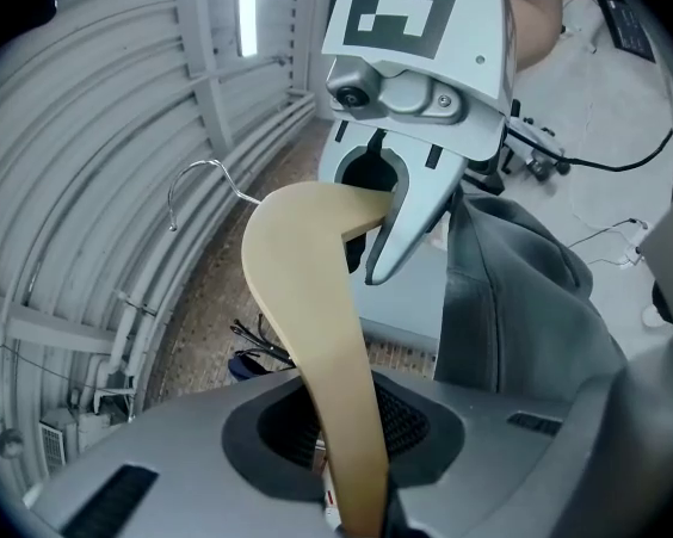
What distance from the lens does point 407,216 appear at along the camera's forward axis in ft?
0.33

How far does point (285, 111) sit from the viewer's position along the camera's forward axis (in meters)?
1.81

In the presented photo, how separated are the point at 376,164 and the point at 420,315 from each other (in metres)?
0.85

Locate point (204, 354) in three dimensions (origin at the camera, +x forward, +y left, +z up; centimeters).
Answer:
(108.3, 98.6, -63.4)

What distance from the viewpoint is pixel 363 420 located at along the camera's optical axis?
66 millimetres

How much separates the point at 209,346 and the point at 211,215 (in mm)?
1076

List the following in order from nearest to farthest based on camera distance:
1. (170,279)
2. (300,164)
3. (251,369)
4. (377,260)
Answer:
(377,260) → (251,369) → (170,279) → (300,164)

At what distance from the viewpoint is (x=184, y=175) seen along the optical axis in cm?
126.1

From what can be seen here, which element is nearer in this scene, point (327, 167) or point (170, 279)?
point (327, 167)

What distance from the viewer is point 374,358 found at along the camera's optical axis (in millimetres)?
1274

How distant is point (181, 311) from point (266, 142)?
1934mm

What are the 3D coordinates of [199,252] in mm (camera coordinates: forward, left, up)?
(1385, 1221, 159)

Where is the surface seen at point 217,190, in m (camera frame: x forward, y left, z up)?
(1.336, 1.027, 0.693)

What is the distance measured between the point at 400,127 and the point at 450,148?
32 millimetres

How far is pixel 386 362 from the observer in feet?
4.18

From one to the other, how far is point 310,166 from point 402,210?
2315mm

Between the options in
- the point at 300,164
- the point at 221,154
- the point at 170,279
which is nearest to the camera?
the point at 170,279

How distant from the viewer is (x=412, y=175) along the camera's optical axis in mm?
96

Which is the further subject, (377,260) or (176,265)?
(176,265)

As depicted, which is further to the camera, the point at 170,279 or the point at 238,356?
the point at 170,279

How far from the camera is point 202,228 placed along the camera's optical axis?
1.27m

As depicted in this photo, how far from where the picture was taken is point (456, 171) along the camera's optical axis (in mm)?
81

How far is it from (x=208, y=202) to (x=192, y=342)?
1.14 m
